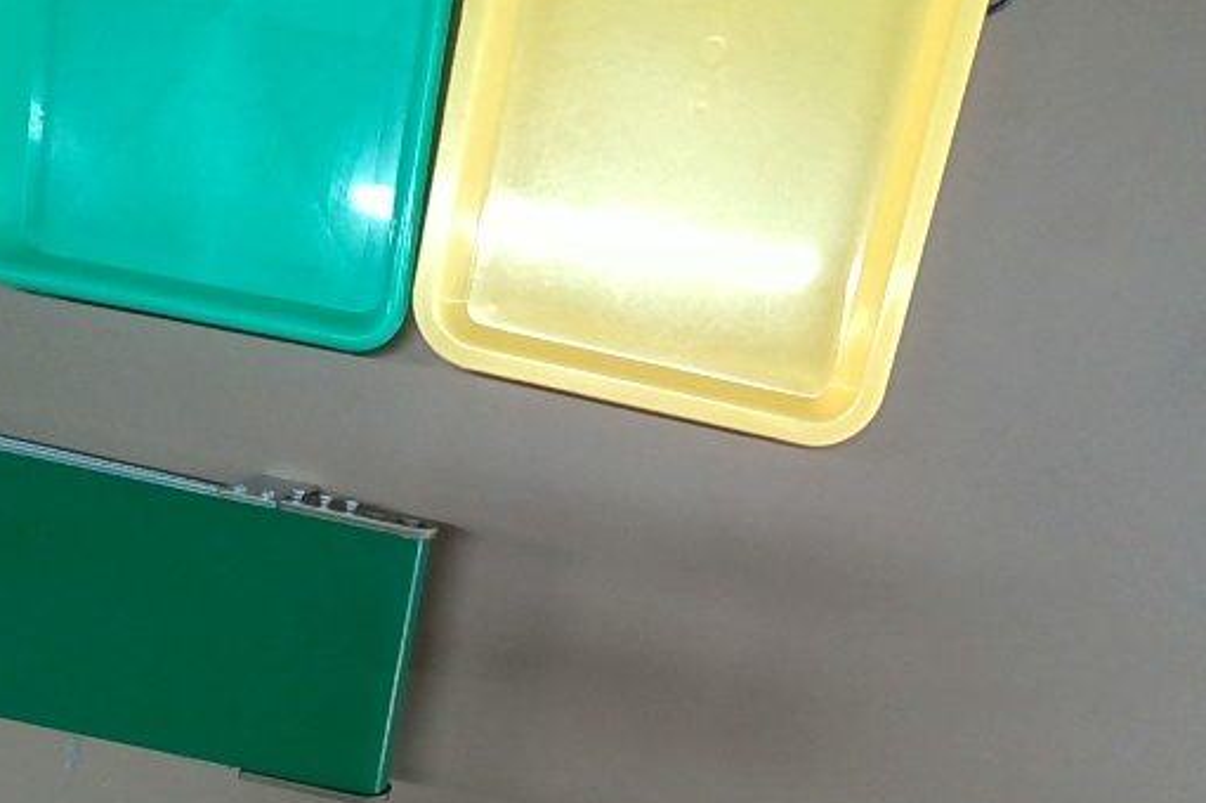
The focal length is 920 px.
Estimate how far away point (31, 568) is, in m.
0.487
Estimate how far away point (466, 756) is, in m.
0.574
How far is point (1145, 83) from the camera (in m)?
0.498
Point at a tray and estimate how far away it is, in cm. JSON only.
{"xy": [692, 154], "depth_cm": 50.9}
